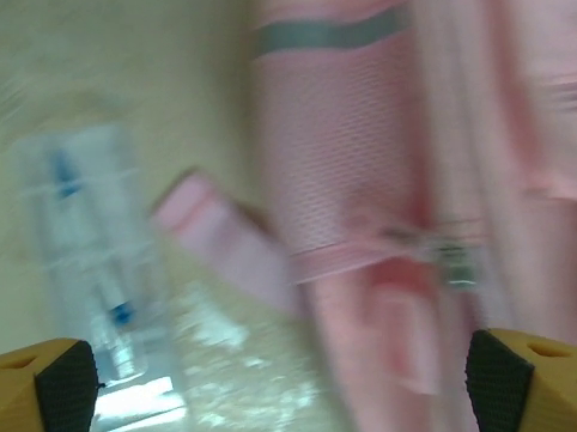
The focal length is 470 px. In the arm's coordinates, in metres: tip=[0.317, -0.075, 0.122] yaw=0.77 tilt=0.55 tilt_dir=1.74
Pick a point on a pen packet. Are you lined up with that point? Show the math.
Pen packet: pixel (99, 296)
Going straight down, the gripper lands at: (199, 267)
Offset right in the image ≈ -0.039 m
Offset up in the image ≈ -0.008 m
Image right, in the arm's axes = (cos(yaw), sin(yaw)) = (cos(0.77), sin(0.77)) = (0.718, 0.696)
Image up, in the arm's axes = (-sin(yaw), cos(yaw)) = (-0.696, 0.718)
Move = offset right * image right + offset up * image up = -0.039 * (0.718, 0.696) + (-0.008) * (-0.696, 0.718) = (-0.022, -0.033) m
Target = tip + move = (0.317, -0.075) + (-0.022, -0.033) = (0.295, -0.108) m
Length of the move = sqrt((-0.022)^2 + (-0.033)^2) = 0.040 m
Lined up (within 0.02 m)? 0.040 >= 0.02, so no
